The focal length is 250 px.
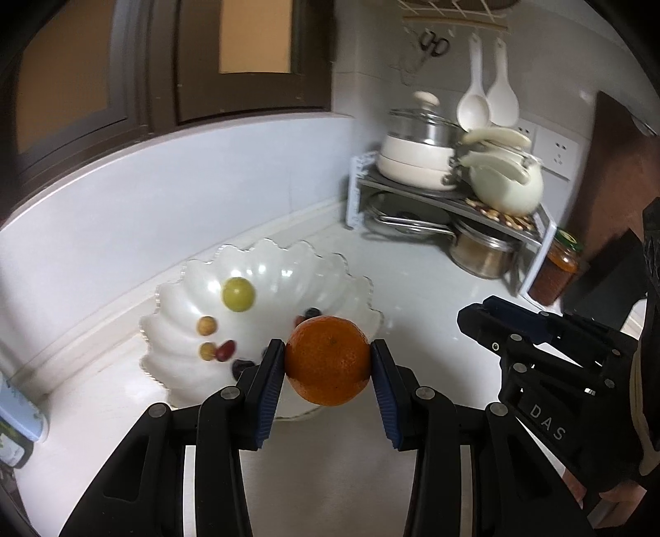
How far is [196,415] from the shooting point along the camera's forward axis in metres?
0.066

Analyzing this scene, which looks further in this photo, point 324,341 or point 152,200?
point 152,200

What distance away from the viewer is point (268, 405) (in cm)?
8.0

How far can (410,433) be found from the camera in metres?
0.063

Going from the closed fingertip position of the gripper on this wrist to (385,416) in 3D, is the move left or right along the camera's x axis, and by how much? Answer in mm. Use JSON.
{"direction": "right", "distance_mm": 21}

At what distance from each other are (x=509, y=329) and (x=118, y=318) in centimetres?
43.9

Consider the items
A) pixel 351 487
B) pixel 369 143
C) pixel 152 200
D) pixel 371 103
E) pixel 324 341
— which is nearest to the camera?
pixel 324 341

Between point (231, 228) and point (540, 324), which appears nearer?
point (540, 324)

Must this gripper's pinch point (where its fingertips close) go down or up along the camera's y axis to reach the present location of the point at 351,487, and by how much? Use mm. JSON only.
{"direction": "down", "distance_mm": 159}

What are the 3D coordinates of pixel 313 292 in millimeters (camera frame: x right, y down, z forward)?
(-18, 17, 358)

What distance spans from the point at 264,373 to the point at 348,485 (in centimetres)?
18.8

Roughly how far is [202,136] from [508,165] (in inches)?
17.40

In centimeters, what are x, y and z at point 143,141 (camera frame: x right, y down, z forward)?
(-26.3, -20.0, 25.1)

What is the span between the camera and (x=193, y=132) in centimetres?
27.4

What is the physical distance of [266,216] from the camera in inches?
17.25

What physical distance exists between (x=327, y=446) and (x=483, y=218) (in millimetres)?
404

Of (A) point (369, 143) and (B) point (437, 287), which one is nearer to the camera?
(B) point (437, 287)

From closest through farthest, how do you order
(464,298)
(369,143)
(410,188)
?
1. (464,298)
2. (410,188)
3. (369,143)

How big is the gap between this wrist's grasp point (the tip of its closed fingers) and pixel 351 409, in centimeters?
15.9

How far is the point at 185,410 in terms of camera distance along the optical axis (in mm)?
67

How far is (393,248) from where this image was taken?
50.6cm

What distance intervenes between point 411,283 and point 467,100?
378 millimetres

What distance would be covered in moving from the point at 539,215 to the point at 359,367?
49.3 cm

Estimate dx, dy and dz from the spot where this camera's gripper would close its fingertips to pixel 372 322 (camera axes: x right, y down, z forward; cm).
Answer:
(4.9, 1.1, 13.9)

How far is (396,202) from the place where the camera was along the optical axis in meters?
0.604

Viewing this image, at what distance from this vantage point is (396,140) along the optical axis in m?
0.403

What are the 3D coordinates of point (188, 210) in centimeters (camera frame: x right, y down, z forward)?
(-20.0, -10.2, 31.8)
